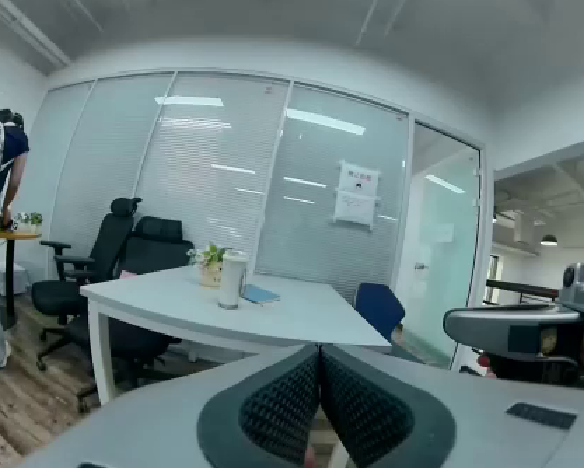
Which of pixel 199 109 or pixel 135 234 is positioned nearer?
pixel 135 234

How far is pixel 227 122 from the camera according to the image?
5.579 feet

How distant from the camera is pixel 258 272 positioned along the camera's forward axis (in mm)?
1626

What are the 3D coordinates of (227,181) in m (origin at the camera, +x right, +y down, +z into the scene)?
(-0.518, -0.420, 1.663)

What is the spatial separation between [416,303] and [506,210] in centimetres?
175.1

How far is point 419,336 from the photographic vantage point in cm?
176.7

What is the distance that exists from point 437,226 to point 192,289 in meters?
2.17

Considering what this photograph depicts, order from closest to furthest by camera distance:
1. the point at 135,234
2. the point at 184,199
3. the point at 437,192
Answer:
1. the point at 135,234
2. the point at 184,199
3. the point at 437,192

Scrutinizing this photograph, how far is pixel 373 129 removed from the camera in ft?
5.69

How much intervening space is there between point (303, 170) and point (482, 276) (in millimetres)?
2108

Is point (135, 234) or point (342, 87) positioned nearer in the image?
point (135, 234)

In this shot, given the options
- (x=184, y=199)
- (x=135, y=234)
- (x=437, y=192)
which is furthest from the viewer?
(x=437, y=192)

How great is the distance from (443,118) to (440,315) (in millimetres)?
2113

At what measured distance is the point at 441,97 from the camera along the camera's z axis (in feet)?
5.83

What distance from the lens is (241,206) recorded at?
5.411 feet

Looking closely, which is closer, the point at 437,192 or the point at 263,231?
the point at 263,231

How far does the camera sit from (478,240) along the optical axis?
1.72 metres

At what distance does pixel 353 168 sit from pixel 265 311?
55.25 inches

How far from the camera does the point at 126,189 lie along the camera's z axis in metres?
1.66

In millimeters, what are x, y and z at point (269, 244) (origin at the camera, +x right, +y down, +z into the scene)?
(-175, 81, 1643)

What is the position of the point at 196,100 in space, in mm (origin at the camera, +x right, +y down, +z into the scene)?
(-890, -1217, 1714)

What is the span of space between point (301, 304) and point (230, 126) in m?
1.56

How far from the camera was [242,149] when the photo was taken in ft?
5.53
